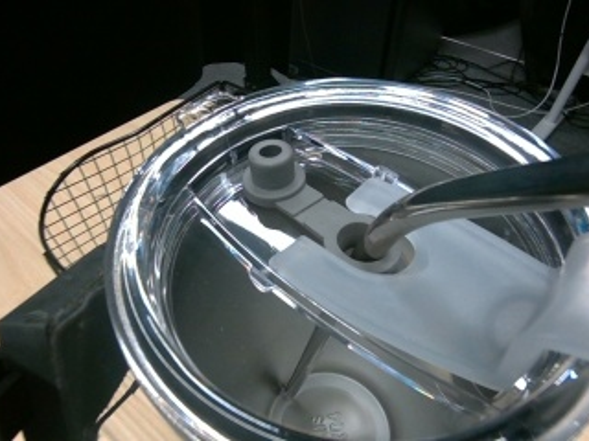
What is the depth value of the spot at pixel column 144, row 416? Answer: Depth: 328 mm.
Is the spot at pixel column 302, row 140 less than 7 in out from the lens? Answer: yes
